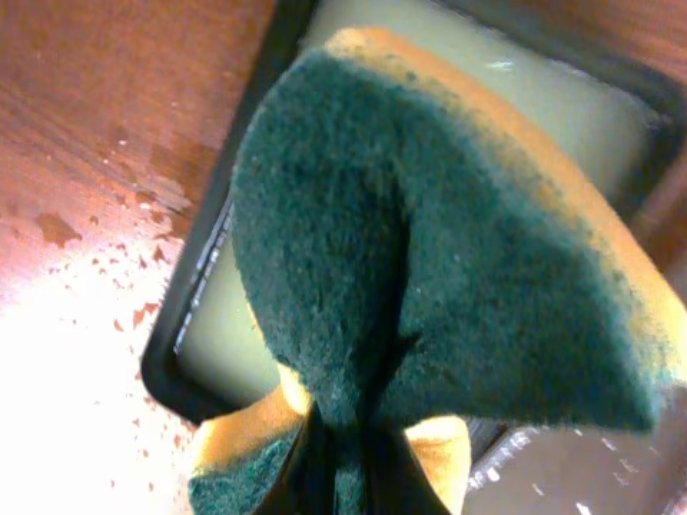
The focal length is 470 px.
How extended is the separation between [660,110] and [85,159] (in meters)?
0.335

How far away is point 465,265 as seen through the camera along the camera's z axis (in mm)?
79

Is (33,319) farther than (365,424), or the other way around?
(33,319)

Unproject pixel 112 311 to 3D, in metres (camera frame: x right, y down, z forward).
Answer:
(-0.162, 0.038, 0.330)

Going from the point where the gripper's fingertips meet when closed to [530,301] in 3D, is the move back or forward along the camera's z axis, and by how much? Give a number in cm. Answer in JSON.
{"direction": "back", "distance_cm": 1.9}

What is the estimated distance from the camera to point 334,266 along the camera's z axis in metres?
0.083

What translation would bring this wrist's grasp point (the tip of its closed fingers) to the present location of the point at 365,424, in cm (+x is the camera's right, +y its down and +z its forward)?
(0.1, -0.6, -1.7)

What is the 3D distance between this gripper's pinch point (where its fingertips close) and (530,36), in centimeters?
19.9

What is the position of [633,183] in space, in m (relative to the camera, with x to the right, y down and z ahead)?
(0.145, -0.037, 0.225)

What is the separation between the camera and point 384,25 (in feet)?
0.780

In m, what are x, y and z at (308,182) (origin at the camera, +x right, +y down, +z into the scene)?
(-0.006, -0.014, 0.085)

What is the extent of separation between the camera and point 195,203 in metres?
0.296

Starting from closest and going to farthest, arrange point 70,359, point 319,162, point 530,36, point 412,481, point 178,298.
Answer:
1. point 412,481
2. point 319,162
3. point 530,36
4. point 178,298
5. point 70,359

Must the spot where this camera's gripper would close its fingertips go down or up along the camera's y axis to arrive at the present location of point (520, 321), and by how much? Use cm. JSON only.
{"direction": "up", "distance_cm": 2.3}

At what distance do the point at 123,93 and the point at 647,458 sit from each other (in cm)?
38.1

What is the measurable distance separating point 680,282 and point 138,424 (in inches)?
14.24

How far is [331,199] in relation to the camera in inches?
3.29

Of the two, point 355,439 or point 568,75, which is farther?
point 568,75

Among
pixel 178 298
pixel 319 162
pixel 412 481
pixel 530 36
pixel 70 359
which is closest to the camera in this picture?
pixel 412 481

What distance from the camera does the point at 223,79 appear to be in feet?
0.903

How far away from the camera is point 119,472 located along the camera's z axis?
360mm

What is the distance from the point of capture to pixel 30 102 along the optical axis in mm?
312

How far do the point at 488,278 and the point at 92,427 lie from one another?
0.374 meters

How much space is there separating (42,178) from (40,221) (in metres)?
0.030

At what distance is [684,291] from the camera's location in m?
0.234

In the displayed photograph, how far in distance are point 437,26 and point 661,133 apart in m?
0.122

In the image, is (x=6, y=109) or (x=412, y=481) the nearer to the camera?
(x=412, y=481)
